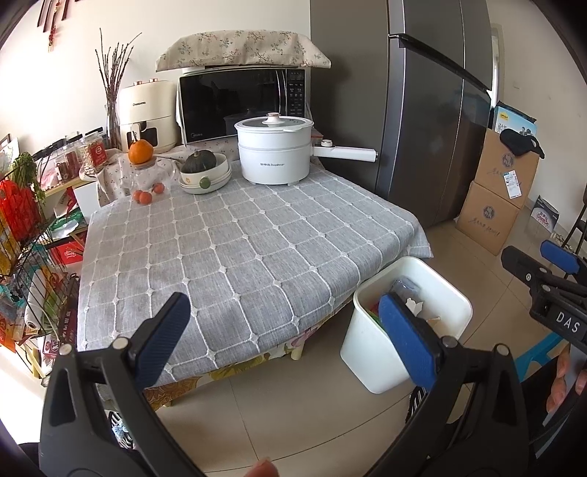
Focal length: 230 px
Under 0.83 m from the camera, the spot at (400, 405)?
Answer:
yes
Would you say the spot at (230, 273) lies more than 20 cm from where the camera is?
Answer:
yes
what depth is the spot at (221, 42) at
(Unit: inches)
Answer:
20 in
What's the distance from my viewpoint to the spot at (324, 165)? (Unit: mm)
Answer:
1056 mm
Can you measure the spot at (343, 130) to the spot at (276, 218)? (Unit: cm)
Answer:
58 cm
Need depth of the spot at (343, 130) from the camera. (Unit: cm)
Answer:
86 cm
